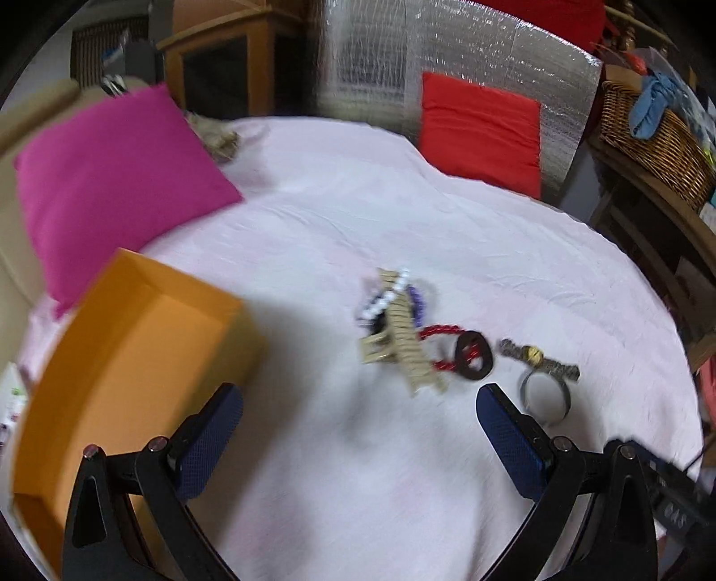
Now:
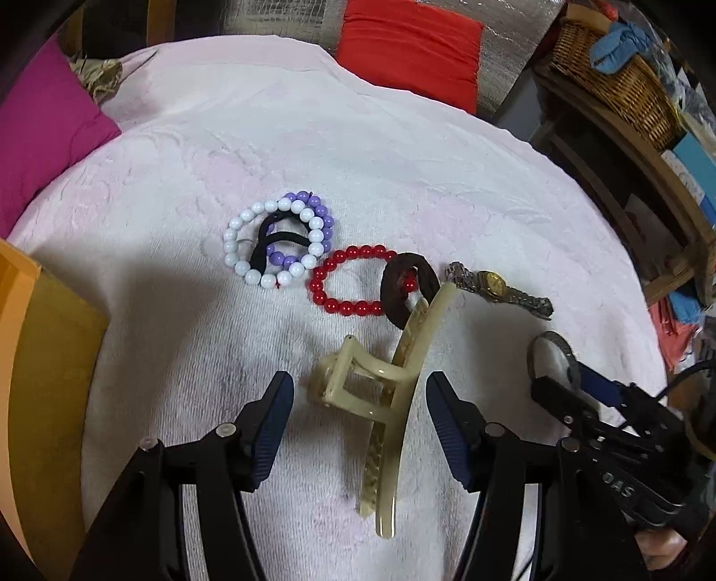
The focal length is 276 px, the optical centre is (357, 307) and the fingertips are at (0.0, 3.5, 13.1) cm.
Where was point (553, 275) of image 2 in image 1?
[586, 348]
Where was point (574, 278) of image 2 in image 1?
[607, 349]
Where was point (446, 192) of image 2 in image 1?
[506, 285]
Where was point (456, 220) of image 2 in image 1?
[512, 306]
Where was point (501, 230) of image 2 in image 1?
[546, 313]
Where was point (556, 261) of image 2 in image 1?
[591, 336]
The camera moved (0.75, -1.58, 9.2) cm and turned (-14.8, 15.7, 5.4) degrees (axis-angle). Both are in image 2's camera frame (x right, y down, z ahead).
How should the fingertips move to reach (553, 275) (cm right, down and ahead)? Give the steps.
In image 1: (586, 348)
Lens distortion: too large to triangulate
Depth ~ 22.2 cm
Right of the camera ~ 19.5 cm
Down from the camera ~ -3.1 cm
Offset = (right, down, depth) - fingertips = (19.5, -3.1, 22.2) - (0.0, 3.5, 13.1) = (19.5, -6.6, 9.1) cm
Would the fingertips close on that exact spot? no
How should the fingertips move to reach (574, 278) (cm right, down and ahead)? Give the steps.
In image 1: (607, 349)
Lens distortion: too large to triangulate
Depth ~ 23.2 cm
Right of the camera ~ 23.8 cm
Down from the camera ~ -3.1 cm
Offset = (right, down, depth) - fingertips = (23.8, -3.1, 23.2) - (0.0, 3.5, 13.1) = (23.8, -6.6, 10.1) cm
Would the fingertips close on that exact spot? no
